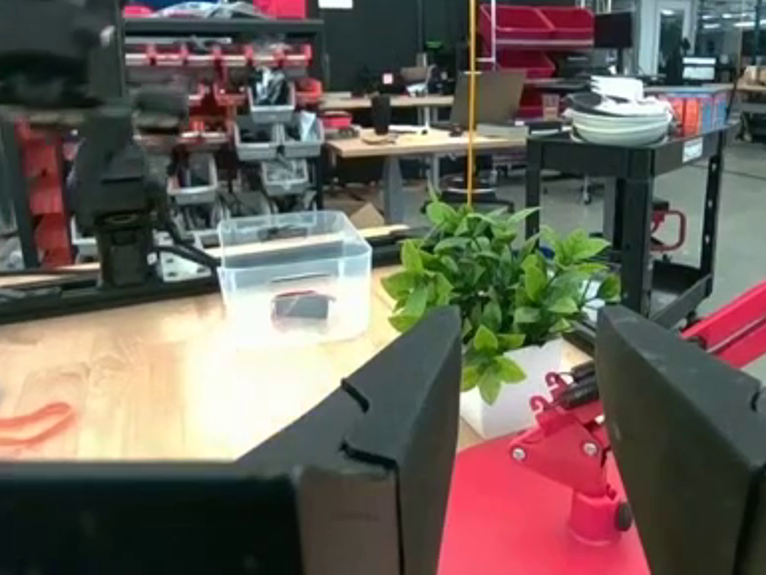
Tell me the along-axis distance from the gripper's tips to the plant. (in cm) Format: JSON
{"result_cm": 26.1}
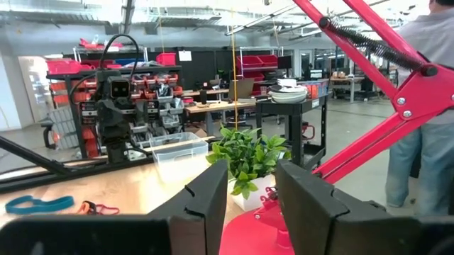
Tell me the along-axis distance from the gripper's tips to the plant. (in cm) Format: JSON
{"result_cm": 26.0}
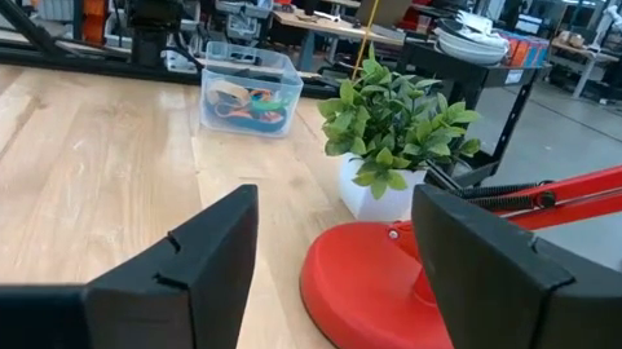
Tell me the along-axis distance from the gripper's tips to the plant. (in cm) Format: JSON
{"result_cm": 27.9}
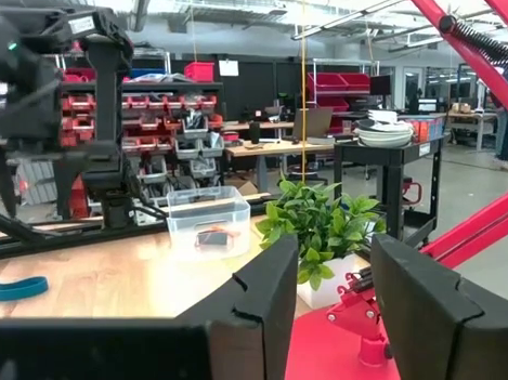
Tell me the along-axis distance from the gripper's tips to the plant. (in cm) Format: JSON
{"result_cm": 25.7}
